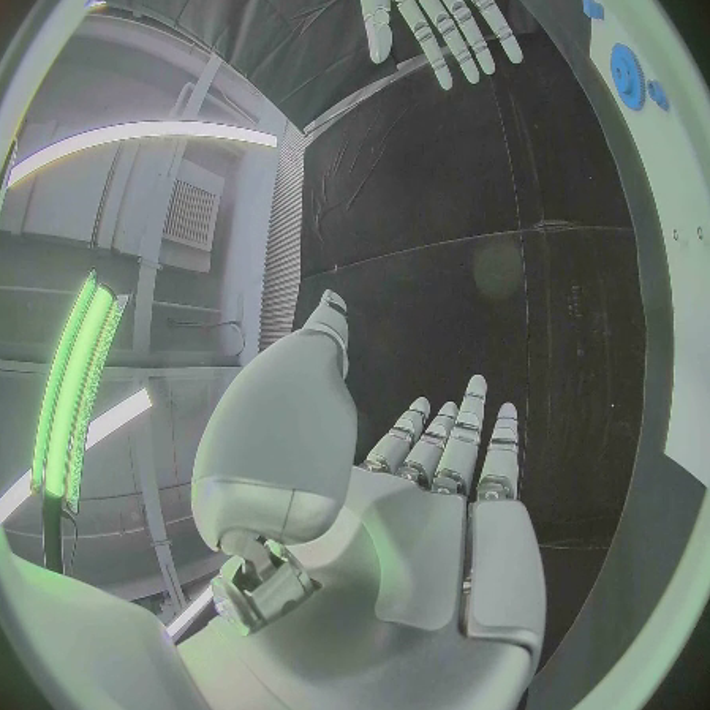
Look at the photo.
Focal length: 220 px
Depth reading at the spot at (517, 355)? Answer: 0.5 m
Please report the distance between the lens and the spot at (266, 287). Answer: 1.4 m
Which is nearer in depth, the spot at (487, 182) or the spot at (211, 174)? Answer: the spot at (487, 182)
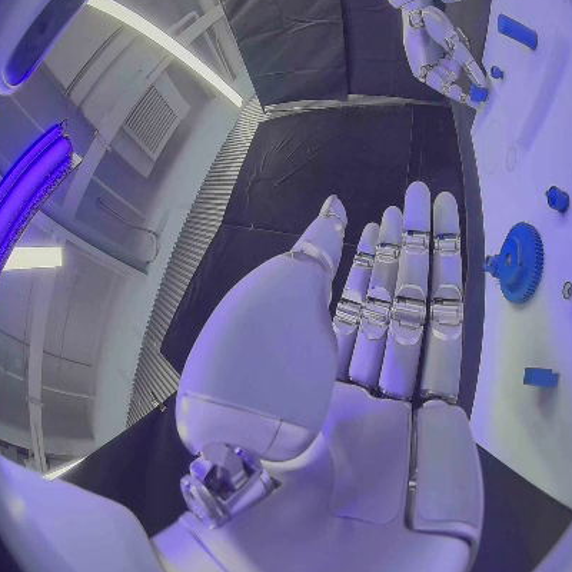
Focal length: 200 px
Depth reading at the spot at (242, 222)? Answer: 1.1 m
Please report the distance between the lens and the spot at (179, 82). Answer: 1.6 m
Which is nearer in depth, the spot at (200, 120) or the spot at (203, 208)? Answer: the spot at (203, 208)
